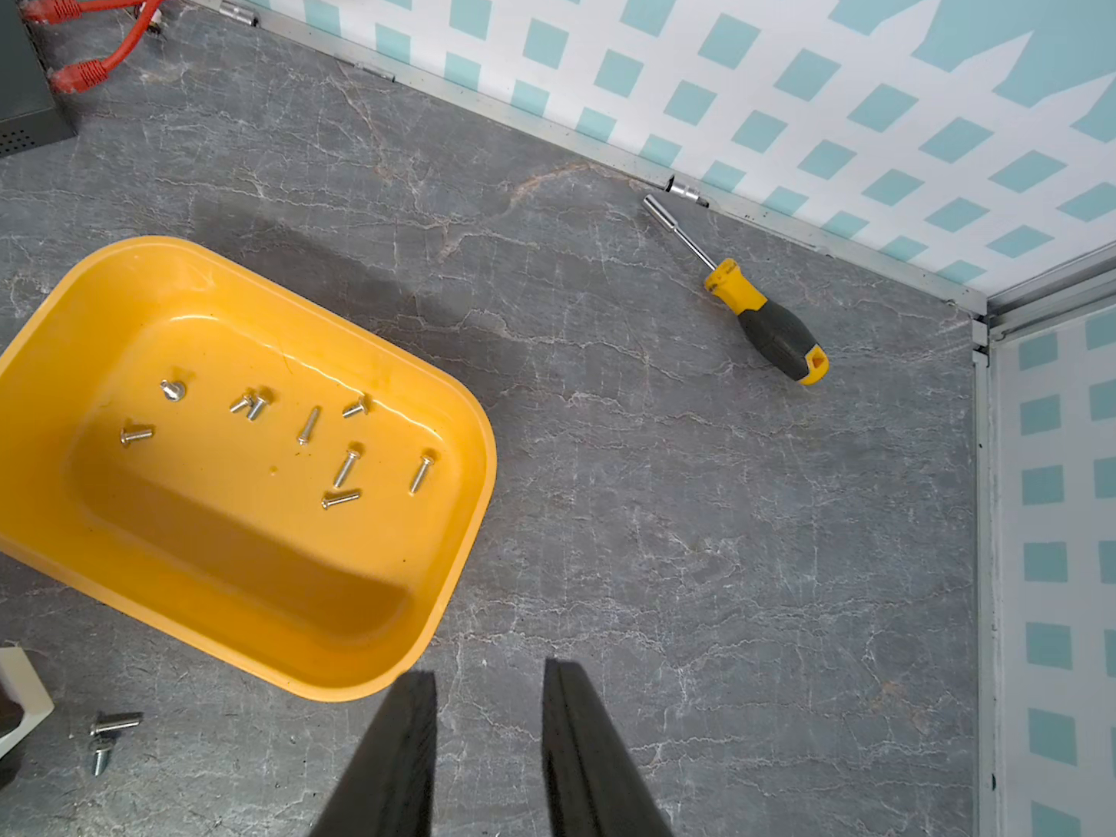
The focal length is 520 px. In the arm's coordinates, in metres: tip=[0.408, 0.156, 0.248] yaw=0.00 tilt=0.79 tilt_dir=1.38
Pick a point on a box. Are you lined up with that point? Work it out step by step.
Box: at (3, 416)
Spot straight below the gripper: (431, 636)
Gap right in the picture ≈ -0.220 m
Gap up in the picture ≈ 0.098 m
Picture right, in the arm's axes = (cos(yaw), sin(yaw)) = (cos(0.00), sin(0.00)) = (1.000, 0.000)
Picture up, in the arm's axes = (-sin(yaw), cos(yaw)) = (0.000, 1.000)
Move = gap right × picture right + gap up × picture up = -0.220 × (1.000, 0.000) + 0.098 × (0.000, 1.000) = (-0.220, 0.098) m
Target = tip + move = (0.408, 0.156) + (-0.220, 0.098) = (0.188, 0.254) m
Length of the move = √((-0.220)² + 0.098²) = 0.241 m
Lined up (within 0.02 m)? 0.241 ≥ 0.02, so no
